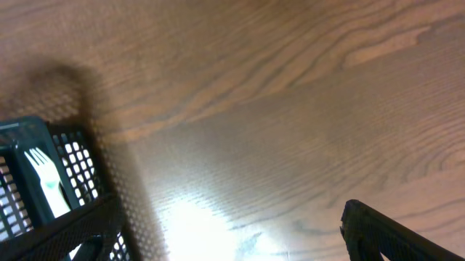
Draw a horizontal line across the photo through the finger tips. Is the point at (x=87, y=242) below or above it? below
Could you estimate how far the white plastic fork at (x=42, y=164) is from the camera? around 29.9cm
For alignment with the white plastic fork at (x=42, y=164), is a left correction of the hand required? yes
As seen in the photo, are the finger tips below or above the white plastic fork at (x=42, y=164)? below
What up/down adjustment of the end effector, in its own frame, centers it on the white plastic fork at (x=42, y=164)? 9.4cm down
